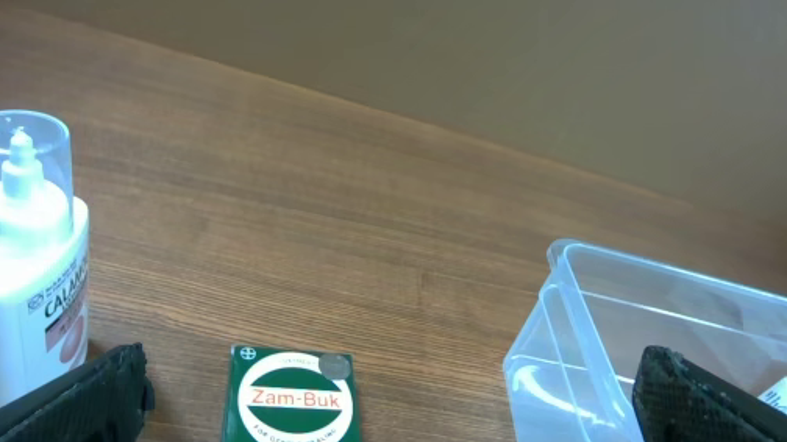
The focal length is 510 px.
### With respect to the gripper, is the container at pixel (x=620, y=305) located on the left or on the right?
I'm going with right.

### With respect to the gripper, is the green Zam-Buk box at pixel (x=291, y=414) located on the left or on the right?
I'm going with left.

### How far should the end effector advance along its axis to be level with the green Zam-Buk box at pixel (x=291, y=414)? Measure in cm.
Around 9.6cm forward.

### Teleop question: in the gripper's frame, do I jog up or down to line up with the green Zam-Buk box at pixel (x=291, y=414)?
It's down.

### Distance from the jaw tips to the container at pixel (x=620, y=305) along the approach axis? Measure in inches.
Close to 7.3in.

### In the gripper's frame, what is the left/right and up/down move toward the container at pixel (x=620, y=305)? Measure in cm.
The gripper should go 14.2cm right and 13.2cm down.

